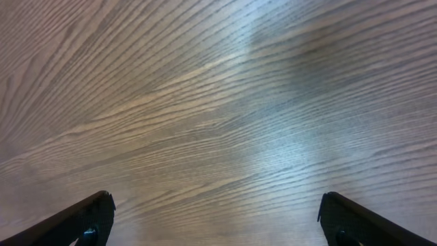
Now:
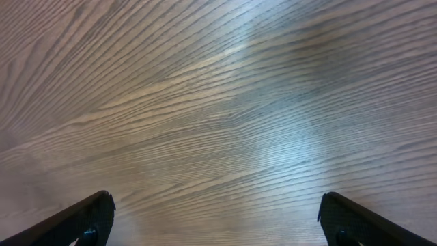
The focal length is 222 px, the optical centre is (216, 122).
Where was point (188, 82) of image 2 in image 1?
[173, 94]
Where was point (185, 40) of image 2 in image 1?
[168, 55]
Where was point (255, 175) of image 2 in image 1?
[241, 182]
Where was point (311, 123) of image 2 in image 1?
[291, 131]
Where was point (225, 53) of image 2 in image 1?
[206, 67]
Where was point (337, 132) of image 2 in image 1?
[315, 140]
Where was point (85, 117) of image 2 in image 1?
[79, 128]
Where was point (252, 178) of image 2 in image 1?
[238, 185]
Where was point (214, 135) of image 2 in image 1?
[201, 144]
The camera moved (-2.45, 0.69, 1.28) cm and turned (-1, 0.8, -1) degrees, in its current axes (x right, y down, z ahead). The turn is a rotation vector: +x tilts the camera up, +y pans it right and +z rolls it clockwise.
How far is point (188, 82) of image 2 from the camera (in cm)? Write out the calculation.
Same point in image 1: (173, 94)
Lens distortion: small
Without the rotation = (173, 94) rotated by (1, -0.8, 1) degrees = (170, 89)
Shift in x = 170 - 188 = -18 px
Pixels from centre = 170 - 216 = -46 px
Depth = (focal length · move right - pixels from centre · move ahead) / shift = (222 · (-2.45) - (-46) · 1.28) / (-18) = (-543.9 - (-58.88)) / (-18) = -485.02 / (-18) = 26.9 cm
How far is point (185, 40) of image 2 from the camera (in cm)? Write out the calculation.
Same point in image 1: (168, 55)
Lens distortion: small
Without the rotation = (168, 55) rotated by (1, -0.8, 1) degrees = (166, 50)
Shift in x = 166 - 185 = -19 px
Pixels from centre = 166 - 216 = -50 px
Depth = (focal length · move right - pixels from centre · move ahead) / shift = (222 · (-2.45) - (-50) · 1.28) / (-19) = (-543.9 - (-64)) / (-19) = -479.9 / (-19) = 25.3 cm
